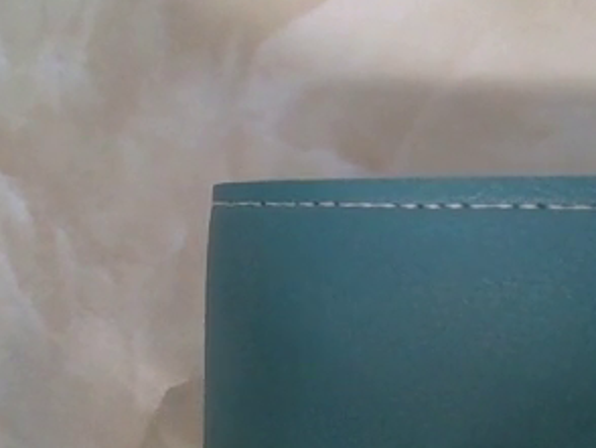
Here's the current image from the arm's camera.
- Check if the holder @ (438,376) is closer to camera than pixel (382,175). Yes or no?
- yes
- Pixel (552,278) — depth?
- 0.086 m
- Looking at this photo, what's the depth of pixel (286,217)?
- 0.112 m
